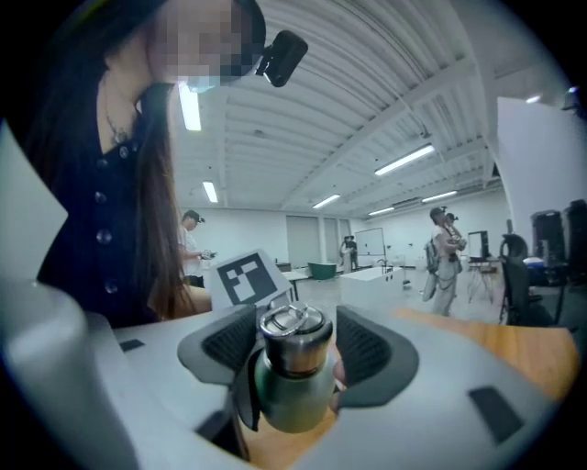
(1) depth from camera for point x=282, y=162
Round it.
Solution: 8 ft.
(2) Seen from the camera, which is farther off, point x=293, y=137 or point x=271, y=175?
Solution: Point x=271, y=175.
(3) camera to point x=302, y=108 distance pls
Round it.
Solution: 5 ft.
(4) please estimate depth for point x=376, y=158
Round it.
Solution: 8 ft.
